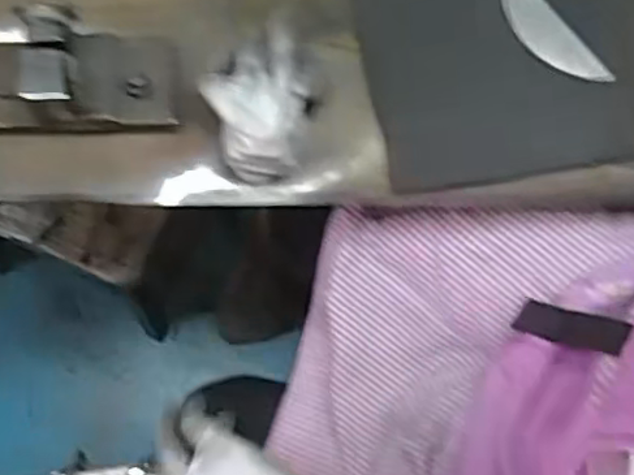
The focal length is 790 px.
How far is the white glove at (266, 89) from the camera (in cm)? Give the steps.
Edge pixels: (273, 16), (273, 184)
Real span ≈ 10.7 cm
Span in the image = 184 - 16 = 168 px
Distance = focal length · real span / span in the image = 790 · 10.7 / 168 = 50.3 cm
